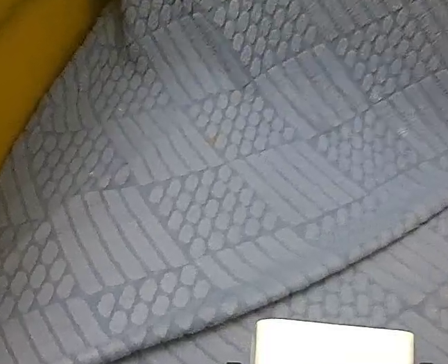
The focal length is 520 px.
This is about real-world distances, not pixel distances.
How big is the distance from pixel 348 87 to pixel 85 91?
0.192 m

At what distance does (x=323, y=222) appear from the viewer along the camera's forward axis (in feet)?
1.023

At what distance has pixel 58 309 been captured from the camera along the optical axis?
9.82 inches

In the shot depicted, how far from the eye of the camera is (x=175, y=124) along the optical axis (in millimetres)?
354

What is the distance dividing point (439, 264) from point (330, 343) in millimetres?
203

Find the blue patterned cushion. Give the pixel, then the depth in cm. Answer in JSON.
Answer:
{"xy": [264, 153], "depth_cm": 34.8}

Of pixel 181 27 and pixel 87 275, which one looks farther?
pixel 181 27

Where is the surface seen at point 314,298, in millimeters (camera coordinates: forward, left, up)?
(276, -48, -63)

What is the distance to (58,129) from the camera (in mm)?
331

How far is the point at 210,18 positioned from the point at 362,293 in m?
0.218

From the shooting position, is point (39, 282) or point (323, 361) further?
point (39, 282)

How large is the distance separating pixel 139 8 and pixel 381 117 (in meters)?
0.198

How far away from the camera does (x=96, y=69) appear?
36.6 cm

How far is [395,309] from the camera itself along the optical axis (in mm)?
276

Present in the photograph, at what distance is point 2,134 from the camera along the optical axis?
0.312 meters

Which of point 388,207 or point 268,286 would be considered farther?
point 388,207

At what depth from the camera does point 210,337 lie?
252 millimetres

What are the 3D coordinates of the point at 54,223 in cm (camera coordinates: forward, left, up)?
(28.4, 9.7, -2.1)
